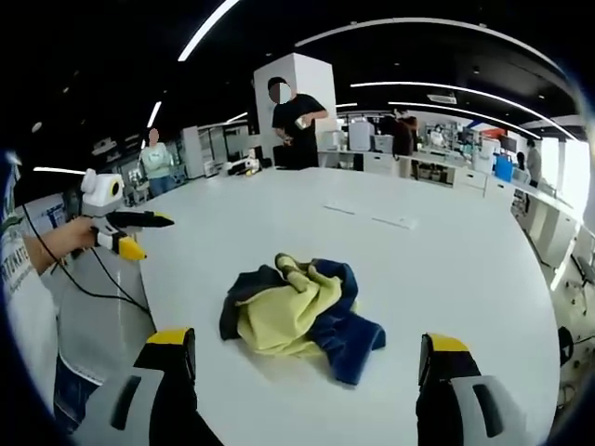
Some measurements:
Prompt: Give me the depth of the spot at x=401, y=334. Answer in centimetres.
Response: 21.4cm.

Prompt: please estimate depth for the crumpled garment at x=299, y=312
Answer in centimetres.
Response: 20.1cm.

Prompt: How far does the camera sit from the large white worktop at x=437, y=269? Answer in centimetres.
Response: 31.1cm.

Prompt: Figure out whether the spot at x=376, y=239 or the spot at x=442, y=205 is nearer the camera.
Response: The spot at x=376, y=239.

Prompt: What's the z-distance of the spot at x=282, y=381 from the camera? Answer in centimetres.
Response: 18.6cm.

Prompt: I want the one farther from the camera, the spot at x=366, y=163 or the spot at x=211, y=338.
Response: The spot at x=366, y=163.

